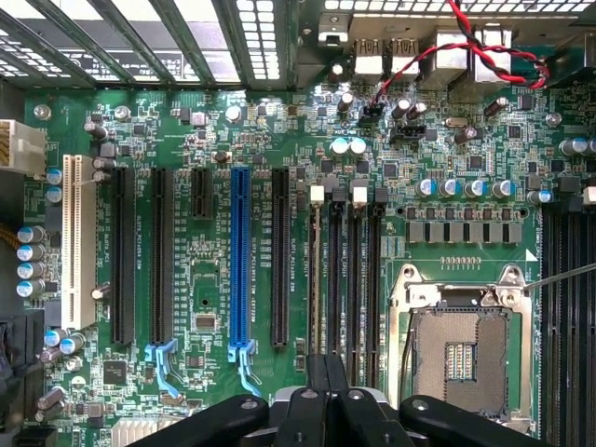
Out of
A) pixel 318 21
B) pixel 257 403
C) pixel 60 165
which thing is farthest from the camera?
pixel 60 165

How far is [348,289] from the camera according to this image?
19.2cm

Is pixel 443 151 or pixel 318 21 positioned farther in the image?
pixel 443 151

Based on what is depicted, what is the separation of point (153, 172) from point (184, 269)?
0.052 meters

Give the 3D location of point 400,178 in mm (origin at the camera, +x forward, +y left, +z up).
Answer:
(195, -55, 26)

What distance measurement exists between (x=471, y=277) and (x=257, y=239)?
11.6 centimetres

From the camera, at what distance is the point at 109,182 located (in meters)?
0.190

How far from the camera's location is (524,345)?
0.638 ft

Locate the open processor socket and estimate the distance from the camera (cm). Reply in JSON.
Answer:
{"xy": [463, 348], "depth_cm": 19.4}

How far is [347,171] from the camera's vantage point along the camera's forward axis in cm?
19.4

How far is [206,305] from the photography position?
0.194 meters

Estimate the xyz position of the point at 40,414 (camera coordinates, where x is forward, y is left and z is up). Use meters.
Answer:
(0.181, 0.128, -0.094)

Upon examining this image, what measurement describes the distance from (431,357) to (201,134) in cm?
17.0

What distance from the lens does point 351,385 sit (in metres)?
0.191

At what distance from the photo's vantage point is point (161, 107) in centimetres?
19.4

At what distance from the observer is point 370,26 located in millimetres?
166

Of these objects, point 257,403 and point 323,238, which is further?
point 323,238

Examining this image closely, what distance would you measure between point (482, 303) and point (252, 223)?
12.9 cm
